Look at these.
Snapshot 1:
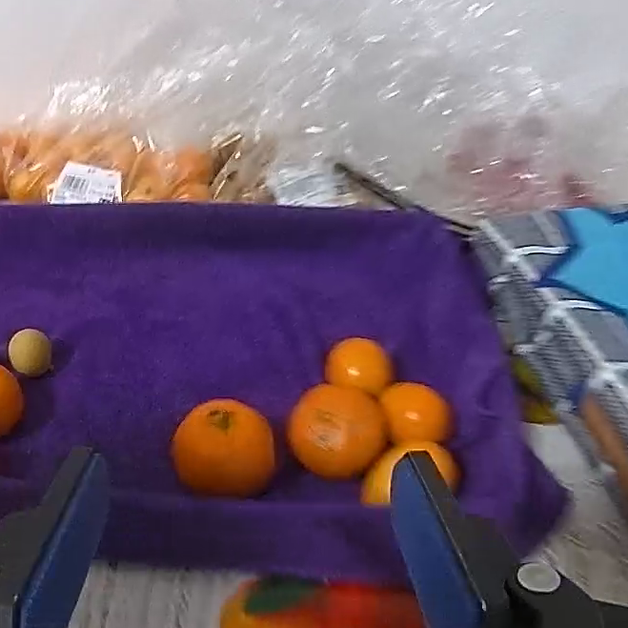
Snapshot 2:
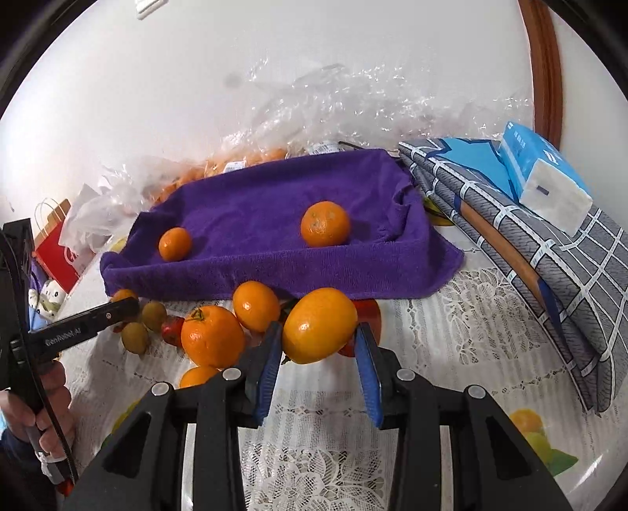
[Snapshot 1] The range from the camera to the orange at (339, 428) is 23.9 cm.
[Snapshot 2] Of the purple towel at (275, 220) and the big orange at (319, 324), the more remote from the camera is the purple towel.
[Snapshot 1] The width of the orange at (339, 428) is 4.2 cm.
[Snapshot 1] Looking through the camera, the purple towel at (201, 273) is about 36.0 cm away.
